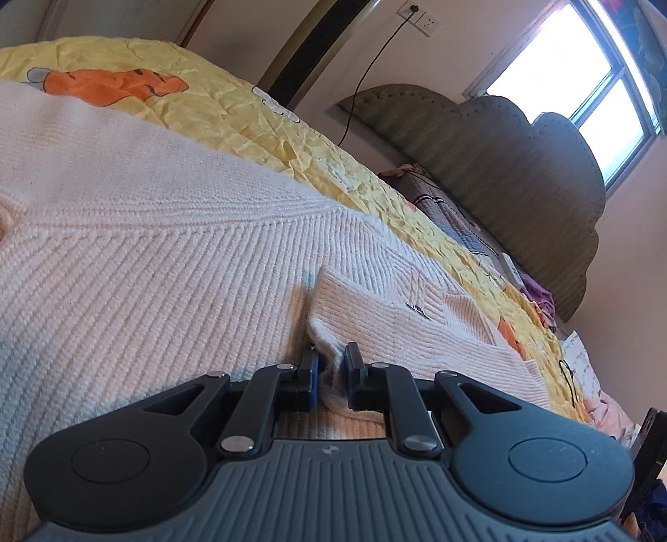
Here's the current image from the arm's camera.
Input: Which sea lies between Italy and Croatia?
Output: The Adriatic Sea lies between Italy and Croatia.
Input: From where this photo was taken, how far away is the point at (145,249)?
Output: 0.116 m
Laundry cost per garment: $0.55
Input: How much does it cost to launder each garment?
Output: It costs $0.55 per garment.
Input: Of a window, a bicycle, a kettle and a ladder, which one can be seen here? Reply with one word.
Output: Window
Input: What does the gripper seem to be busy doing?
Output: It seems to be handling or folding a pale knit garment on a bed.
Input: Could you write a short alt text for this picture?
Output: A dark two-fingered gripper reaches a pale ribbed knit garment lying on a yellow bedspread.
